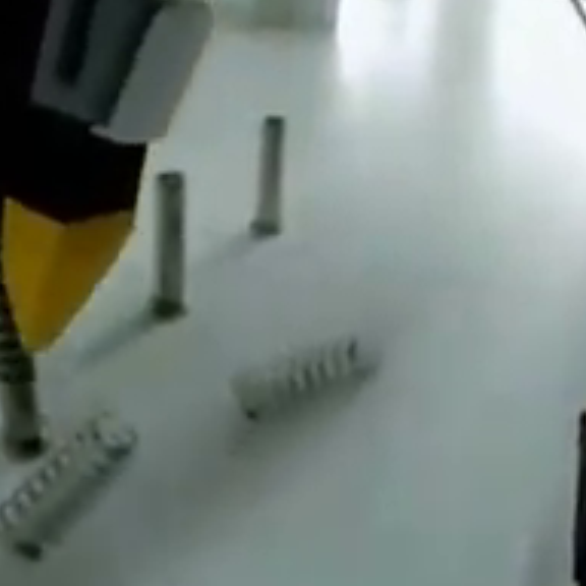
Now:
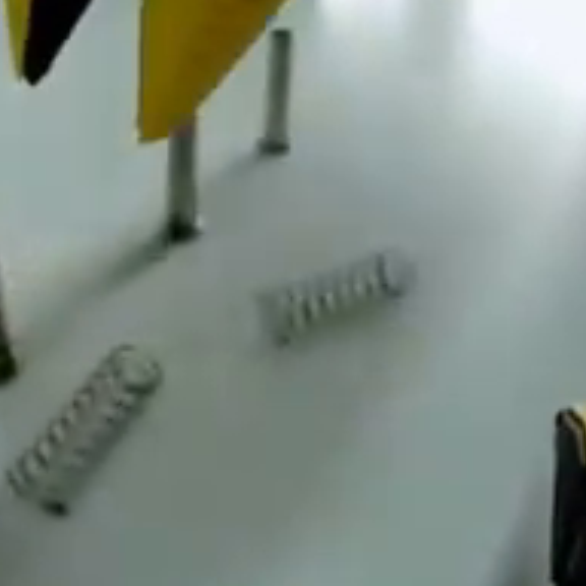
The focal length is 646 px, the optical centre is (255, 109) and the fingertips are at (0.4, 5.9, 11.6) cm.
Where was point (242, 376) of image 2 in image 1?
[216, 445]
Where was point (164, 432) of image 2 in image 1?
[139, 491]
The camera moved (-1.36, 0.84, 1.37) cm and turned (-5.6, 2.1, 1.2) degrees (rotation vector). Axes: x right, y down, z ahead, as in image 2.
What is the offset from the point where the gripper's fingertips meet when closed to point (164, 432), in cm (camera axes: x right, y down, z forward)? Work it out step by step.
In image 1: (139, 491)
Lens distortion: too large to triangulate
Estimated depth ≈ 15.3 cm
Right of the camera ≈ -2.4 cm
Down from the camera ≈ 8.5 cm
From the fingertips = (right, down, depth) - fingertips = (-2.4, 8.5, 15.3) - (0.4, 5.9, 11.6) = (-2.8, 2.6, 3.7) cm
Is that point where the fingertips would close? no
